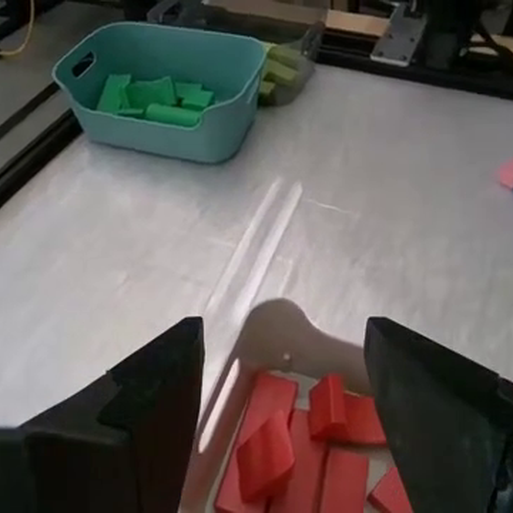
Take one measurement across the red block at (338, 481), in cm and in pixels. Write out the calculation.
Real span ≈ 2.5 cm
Opposite edges: (324, 480), (365, 484)
Span in pixels = √((365 - 324)² + (484 - 480)²) = 41 px
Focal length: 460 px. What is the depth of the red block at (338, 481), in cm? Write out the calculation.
Depth = focal length · real span / span in pixels = 460 · 2.5 / 41 = 28.0 cm
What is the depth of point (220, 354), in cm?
35.7
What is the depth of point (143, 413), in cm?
6.3
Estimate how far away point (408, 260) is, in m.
0.415
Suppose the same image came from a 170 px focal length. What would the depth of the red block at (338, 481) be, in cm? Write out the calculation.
Depth = focal length · real span / span in pixels = 170 · 2.5 / 41 = 10.4 cm
